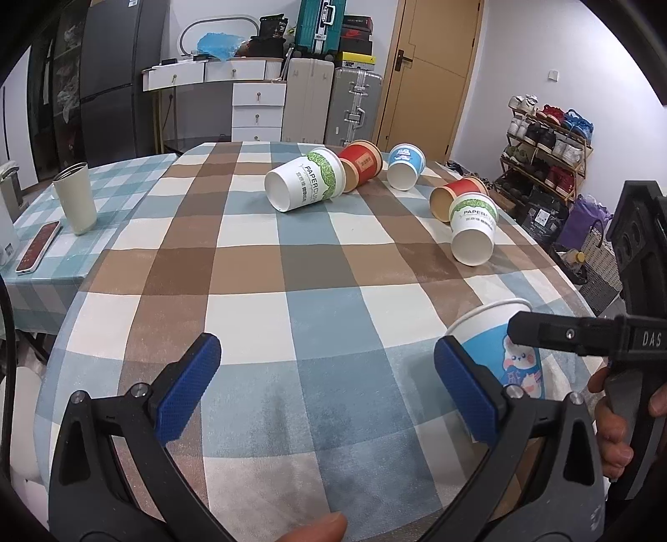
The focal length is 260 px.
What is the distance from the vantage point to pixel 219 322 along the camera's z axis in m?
0.197

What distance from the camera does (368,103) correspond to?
5.629 ft

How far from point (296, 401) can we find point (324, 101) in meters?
2.000

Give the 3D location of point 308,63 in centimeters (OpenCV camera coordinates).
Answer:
(-13.7, -144.3, 144.6)

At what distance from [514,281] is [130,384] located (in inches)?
18.09

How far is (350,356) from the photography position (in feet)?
0.631

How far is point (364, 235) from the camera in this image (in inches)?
12.97

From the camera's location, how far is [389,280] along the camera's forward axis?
0.881 feet

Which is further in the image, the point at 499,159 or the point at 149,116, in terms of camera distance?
the point at 499,159

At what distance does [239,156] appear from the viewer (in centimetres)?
50.5

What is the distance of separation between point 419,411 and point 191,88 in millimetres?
2469

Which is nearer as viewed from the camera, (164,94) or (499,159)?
(164,94)

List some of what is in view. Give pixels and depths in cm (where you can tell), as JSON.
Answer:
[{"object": "cream tumbler", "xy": [76, 198]}, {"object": "shoe rack", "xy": [546, 146]}, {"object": "checked tablecloth", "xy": [271, 271], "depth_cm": 25.3}, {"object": "phone", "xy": [38, 246]}, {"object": "red cup", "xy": [360, 165], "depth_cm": 39.7}, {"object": "blue cup", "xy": [405, 166], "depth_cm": 44.4}]

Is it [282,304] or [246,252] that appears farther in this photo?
[246,252]

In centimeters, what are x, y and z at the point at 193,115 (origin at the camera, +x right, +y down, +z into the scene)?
(-117.4, -129.0, 174.3)

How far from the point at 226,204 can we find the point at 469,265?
1.159 feet

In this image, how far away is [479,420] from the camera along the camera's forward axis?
0.193 ft

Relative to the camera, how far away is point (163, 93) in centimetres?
153.6
